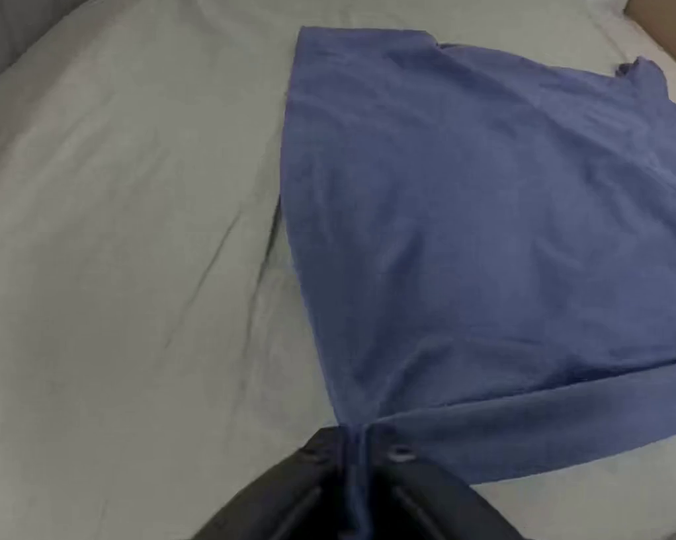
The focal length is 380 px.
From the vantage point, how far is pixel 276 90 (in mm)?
329

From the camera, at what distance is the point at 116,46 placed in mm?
400

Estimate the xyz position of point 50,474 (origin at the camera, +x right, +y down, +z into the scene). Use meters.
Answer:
(-0.163, 0.113, 0.151)

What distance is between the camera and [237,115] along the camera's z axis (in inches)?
12.01

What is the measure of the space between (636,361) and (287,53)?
0.429m

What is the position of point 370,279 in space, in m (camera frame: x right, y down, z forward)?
(0.018, 0.006, 0.216)

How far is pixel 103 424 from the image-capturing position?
17.0 centimetres

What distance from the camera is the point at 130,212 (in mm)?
247

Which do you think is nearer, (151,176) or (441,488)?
(441,488)

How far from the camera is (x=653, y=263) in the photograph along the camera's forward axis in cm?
23.7

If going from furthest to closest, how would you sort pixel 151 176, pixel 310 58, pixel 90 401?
pixel 310 58, pixel 151 176, pixel 90 401

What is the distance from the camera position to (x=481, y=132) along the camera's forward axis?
294 mm

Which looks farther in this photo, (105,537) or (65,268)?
(65,268)

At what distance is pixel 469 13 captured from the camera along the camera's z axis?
0.484 meters

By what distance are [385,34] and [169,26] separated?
0.306 metres

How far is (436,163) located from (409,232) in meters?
0.073

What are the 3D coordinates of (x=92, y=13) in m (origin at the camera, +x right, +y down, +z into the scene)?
(-0.468, -0.483, 0.503)

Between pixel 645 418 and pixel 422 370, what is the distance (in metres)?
0.154

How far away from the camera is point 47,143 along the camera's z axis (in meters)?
0.293

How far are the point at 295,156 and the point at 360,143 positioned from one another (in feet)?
0.167

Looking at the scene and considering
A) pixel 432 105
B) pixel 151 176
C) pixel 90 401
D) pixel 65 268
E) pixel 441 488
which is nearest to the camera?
pixel 441 488

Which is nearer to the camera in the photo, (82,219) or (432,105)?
(82,219)

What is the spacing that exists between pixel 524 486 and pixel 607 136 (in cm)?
35.2
